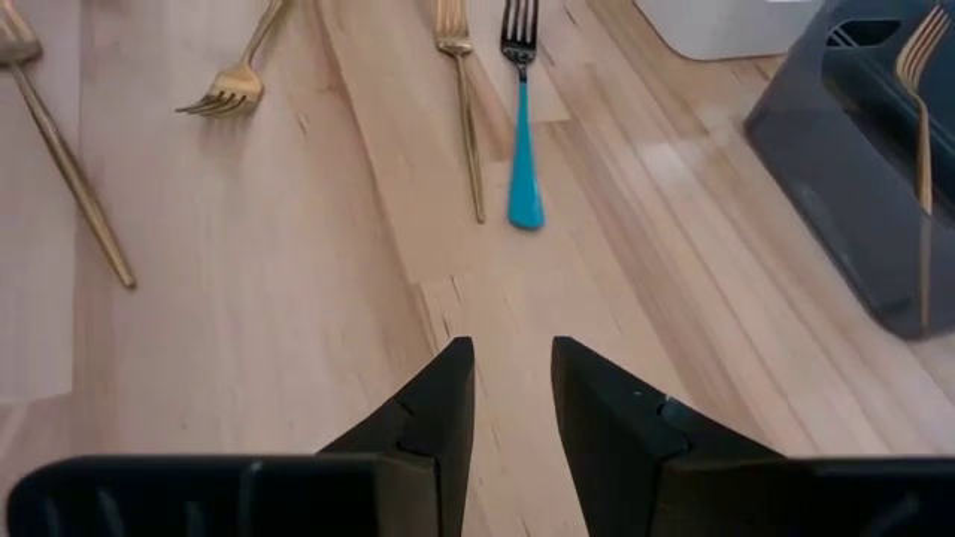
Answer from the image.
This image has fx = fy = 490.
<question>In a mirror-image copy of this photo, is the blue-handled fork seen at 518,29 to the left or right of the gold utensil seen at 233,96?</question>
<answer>left</answer>
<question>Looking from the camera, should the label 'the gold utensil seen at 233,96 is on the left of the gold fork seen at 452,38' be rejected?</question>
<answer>no</answer>
